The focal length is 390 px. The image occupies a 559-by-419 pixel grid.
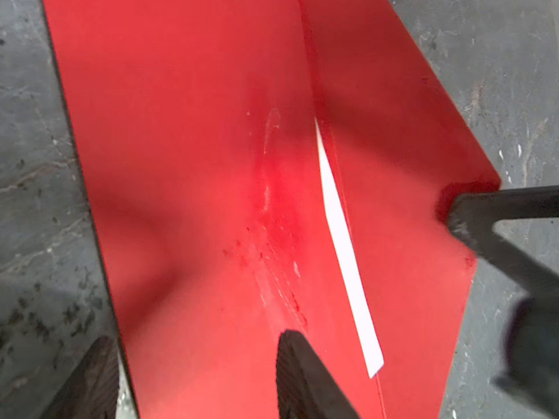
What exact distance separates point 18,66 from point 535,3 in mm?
504

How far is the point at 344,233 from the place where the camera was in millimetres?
179

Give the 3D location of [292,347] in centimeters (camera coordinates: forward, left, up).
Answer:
(9.5, -0.2, -2.8)

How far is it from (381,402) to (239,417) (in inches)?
3.44

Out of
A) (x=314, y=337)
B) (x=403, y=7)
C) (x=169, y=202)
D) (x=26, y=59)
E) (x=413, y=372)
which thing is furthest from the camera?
(x=403, y=7)

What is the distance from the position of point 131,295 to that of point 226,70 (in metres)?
0.074

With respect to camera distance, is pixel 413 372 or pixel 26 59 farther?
pixel 413 372

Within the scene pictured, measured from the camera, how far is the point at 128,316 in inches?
4.16

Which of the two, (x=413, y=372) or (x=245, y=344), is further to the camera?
(x=413, y=372)

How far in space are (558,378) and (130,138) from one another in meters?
0.103

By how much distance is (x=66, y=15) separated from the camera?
0.086 m

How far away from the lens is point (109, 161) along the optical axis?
0.322 ft

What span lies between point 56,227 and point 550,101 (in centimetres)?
50.4

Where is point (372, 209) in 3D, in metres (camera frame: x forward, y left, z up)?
(0.178, -0.038, 0.002)

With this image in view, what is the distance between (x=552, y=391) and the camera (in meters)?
0.089

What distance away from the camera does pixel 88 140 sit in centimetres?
9.3

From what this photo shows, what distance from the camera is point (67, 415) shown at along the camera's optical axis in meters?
0.071

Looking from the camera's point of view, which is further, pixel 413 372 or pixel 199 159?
pixel 413 372

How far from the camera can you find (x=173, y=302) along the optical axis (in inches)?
4.59

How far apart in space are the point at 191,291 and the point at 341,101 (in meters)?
0.096

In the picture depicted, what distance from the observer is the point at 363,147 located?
171 mm

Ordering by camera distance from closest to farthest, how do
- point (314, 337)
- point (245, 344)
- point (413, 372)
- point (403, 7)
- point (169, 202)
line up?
point (169, 202) → point (245, 344) → point (314, 337) → point (413, 372) → point (403, 7)

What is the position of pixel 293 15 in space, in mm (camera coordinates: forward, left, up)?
(152, -6, 74)
